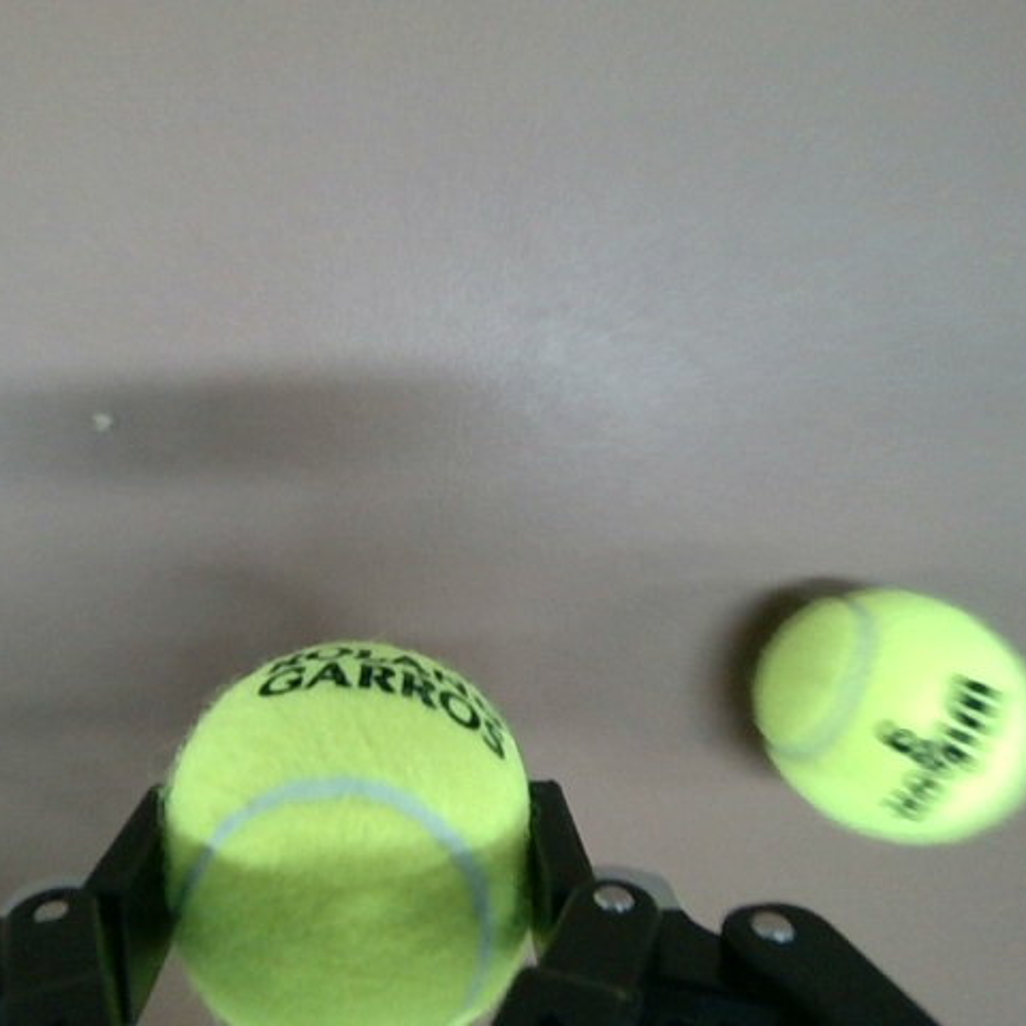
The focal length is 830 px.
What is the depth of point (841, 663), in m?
0.216
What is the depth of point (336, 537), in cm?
26.0
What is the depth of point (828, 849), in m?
0.274
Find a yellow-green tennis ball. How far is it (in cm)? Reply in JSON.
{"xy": [345, 800], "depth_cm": 11.9}
